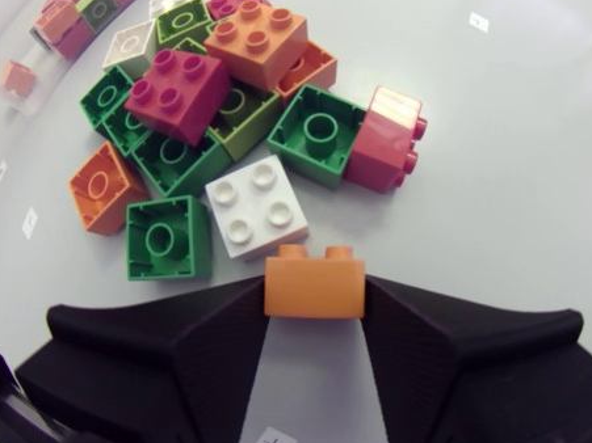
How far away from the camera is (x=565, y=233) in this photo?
0.114 m

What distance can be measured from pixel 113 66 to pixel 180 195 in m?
0.097

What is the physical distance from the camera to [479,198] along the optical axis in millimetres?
123

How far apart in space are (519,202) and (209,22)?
0.190m

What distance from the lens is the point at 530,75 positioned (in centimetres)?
13.4

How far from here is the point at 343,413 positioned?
0.109 m

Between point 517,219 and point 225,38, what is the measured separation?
158mm

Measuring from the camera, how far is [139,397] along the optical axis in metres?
0.035

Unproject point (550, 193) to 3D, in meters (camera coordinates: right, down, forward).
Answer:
(0.139, -0.013, 0.119)

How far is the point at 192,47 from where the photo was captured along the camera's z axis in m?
0.129

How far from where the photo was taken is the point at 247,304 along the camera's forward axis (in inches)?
3.02

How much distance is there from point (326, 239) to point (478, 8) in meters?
0.208

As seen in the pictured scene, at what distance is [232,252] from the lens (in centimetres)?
10.7

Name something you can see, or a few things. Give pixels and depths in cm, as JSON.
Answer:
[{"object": "white brick", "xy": [256, 211], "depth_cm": 11.0}, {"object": "green brick", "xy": [167, 237], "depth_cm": 11.9}, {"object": "single orange Duplo brick", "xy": [315, 279], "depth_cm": 9.2}]

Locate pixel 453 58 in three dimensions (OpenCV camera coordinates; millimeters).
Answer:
(93, -96, 139)

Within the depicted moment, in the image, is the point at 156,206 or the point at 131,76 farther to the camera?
the point at 131,76

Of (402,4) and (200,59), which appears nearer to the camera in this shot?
(200,59)

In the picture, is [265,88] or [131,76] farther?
[131,76]
